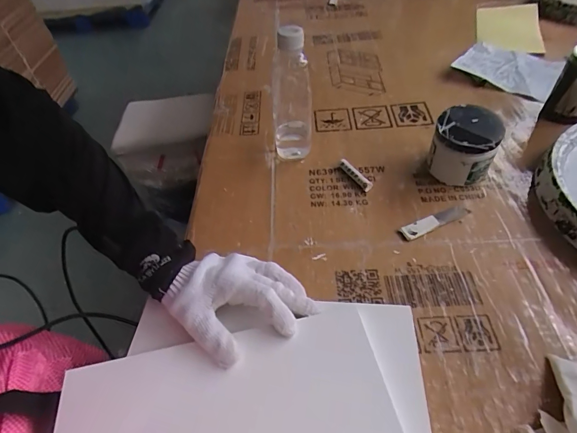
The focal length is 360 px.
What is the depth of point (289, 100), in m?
0.48
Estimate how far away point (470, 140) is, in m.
0.46
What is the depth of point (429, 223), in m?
0.46
